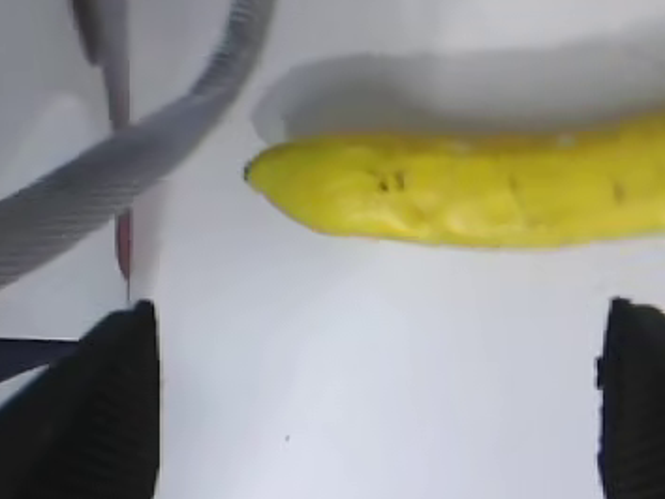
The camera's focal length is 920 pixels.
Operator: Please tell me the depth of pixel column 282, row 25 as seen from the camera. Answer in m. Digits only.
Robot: 0.322
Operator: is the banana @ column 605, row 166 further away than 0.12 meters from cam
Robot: yep
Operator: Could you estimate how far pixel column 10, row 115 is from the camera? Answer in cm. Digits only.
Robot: 36.4
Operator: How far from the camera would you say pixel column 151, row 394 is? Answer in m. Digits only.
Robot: 0.119
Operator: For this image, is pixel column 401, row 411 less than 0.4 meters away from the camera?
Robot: yep
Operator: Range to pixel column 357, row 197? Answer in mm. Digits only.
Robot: 282
